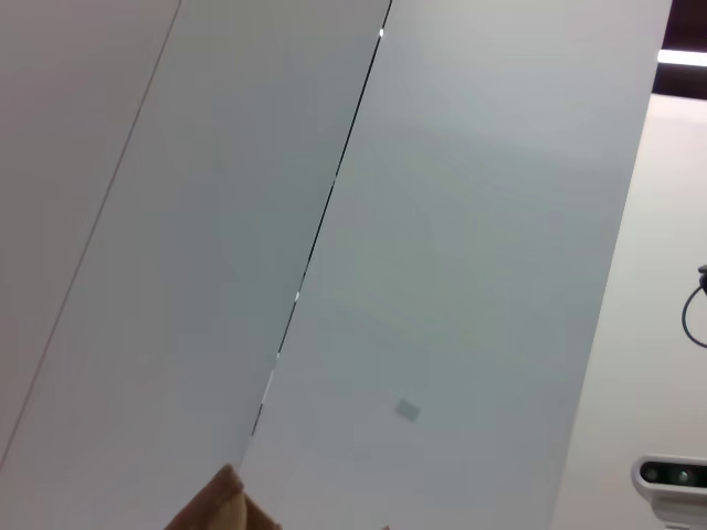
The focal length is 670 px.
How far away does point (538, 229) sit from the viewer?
0.91 meters

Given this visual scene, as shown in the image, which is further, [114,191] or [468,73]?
[468,73]

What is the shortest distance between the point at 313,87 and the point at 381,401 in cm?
43.6

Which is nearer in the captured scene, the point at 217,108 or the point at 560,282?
the point at 217,108

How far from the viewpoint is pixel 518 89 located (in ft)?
3.20

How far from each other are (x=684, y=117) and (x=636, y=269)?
800 mm

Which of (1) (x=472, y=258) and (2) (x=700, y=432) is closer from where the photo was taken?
(1) (x=472, y=258)

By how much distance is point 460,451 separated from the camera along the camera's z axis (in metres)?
0.86

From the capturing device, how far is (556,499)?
817mm

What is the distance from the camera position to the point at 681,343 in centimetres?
255.0

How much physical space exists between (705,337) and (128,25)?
2.65 meters

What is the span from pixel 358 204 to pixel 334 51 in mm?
220

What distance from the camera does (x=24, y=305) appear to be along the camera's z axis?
0.56m

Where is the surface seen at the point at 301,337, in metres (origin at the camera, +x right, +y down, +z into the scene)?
(-0.065, 0.100, 0.970)

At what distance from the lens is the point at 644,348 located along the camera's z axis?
2589mm

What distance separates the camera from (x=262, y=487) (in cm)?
92.6

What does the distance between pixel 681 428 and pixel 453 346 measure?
194.5 centimetres

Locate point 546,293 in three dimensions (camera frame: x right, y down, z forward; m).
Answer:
(0.263, 0.033, 0.887)

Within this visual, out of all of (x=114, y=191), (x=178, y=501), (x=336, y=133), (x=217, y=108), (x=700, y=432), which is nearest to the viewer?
(x=114, y=191)

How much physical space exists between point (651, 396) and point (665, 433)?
0.14 m

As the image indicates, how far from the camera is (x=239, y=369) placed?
89.1 cm

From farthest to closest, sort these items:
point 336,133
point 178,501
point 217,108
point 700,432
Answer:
1. point 700,432
2. point 336,133
3. point 178,501
4. point 217,108

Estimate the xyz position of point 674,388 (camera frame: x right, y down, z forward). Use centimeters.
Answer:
(120.7, 44.3, 250.0)
